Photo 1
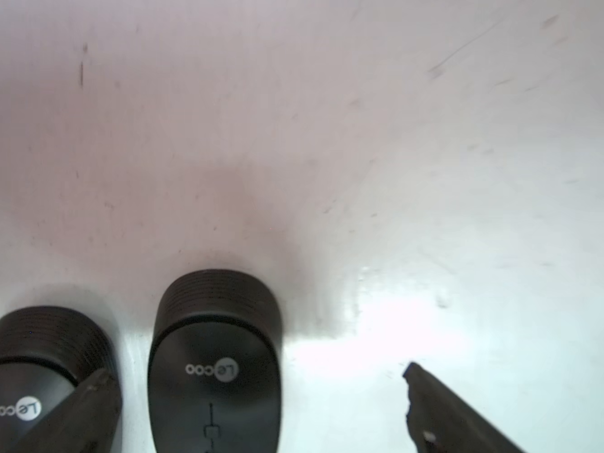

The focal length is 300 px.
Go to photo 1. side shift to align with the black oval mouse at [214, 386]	0.018 m to the left.
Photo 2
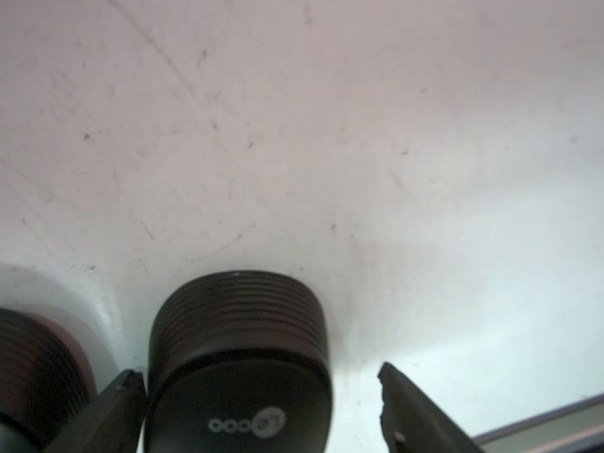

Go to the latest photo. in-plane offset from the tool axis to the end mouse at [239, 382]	0.005 m to the left, 0.011 m up.
